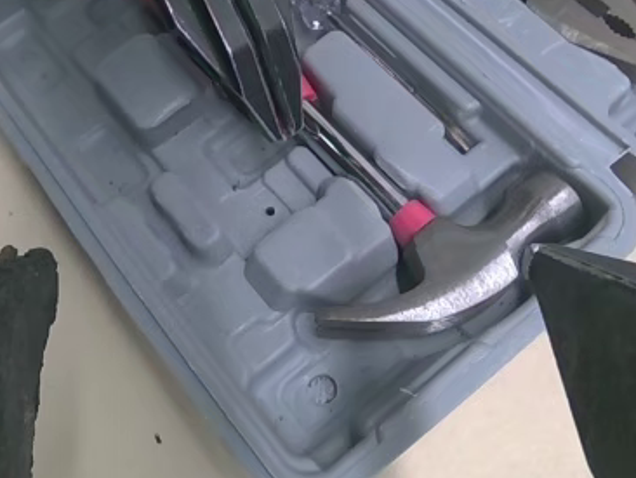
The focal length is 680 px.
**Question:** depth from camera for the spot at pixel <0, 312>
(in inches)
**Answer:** 2.9 inches

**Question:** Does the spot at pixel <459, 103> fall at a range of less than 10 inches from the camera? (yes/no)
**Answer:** Yes

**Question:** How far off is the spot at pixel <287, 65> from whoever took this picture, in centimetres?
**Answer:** 18.5 centimetres

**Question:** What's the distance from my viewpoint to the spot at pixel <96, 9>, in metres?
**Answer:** 0.218 metres

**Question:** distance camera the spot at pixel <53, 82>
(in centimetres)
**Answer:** 20.7 centimetres

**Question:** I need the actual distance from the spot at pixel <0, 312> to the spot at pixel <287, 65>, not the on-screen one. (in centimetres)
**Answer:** 12.7 centimetres

